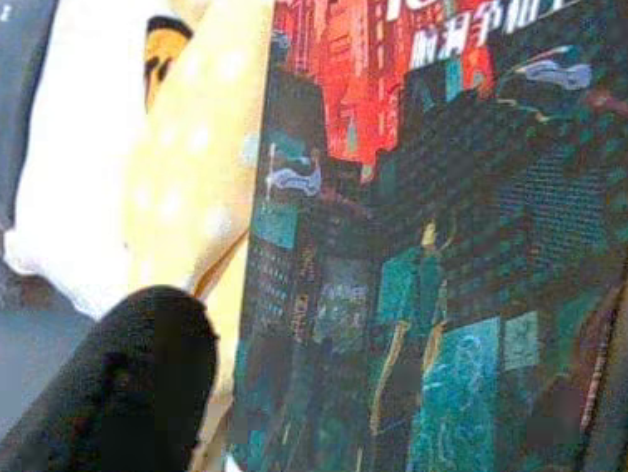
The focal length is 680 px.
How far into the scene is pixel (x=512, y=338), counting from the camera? Approximately 87 mm.
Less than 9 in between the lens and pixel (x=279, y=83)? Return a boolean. true
